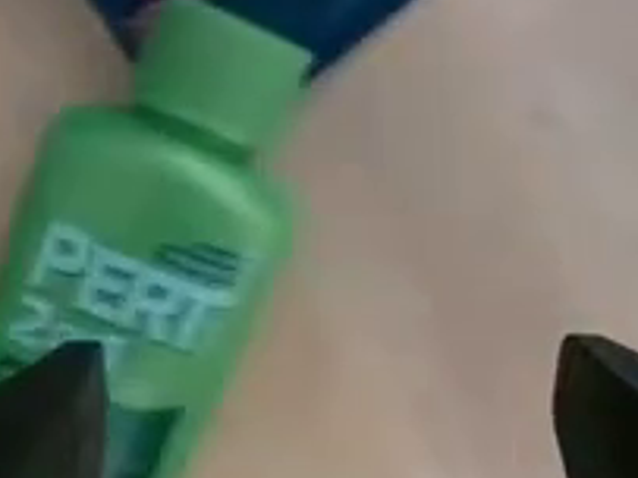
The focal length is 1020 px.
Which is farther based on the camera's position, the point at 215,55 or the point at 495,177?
the point at 495,177

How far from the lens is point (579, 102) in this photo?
157 mm

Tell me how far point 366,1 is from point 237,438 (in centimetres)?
7.1

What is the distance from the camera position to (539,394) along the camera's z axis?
16.1cm

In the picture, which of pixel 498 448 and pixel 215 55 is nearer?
pixel 215 55

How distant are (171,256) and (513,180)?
55mm

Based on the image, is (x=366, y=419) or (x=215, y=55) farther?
(x=366, y=419)

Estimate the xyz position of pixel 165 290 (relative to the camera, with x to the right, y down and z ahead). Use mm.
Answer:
(-21, 7, 137)

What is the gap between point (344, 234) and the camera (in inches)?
6.31

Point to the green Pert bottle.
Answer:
(121, 404)

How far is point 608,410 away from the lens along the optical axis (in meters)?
0.096

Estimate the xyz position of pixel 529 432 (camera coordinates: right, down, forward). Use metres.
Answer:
(0.032, 0.030, 0.162)

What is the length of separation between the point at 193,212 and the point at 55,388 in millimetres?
48

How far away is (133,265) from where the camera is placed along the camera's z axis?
136 mm

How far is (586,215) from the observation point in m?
0.159

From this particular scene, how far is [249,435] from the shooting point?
16.3 centimetres

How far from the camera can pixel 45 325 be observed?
137mm
